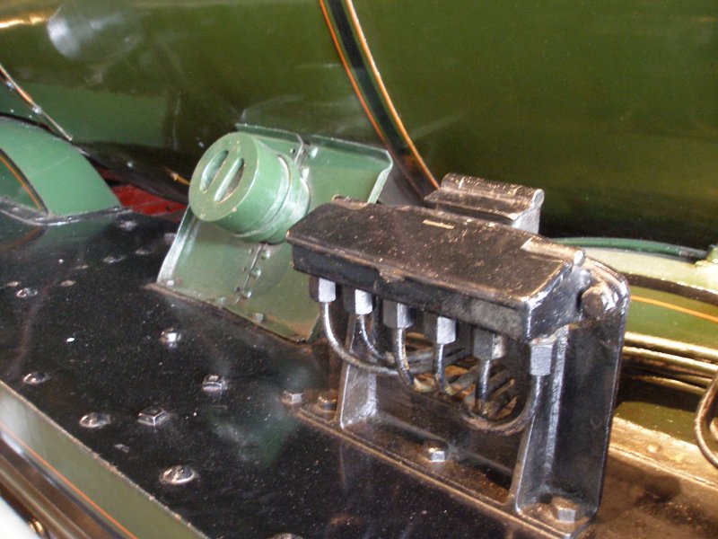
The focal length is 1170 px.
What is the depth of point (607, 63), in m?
1.250
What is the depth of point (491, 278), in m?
1.115
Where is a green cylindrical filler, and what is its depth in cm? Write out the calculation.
Pixel: (249, 189)
Edge pixels: (197, 166), (305, 214)
Apparent size = √((305 − 197)² + (214 − 166)²) = 118 px
Real size ≈ 16.0 cm
Distance = focal length × real size ÷ apparent size = 1170 × 16.0 ÷ 118 = 158.6 cm
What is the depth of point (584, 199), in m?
1.401
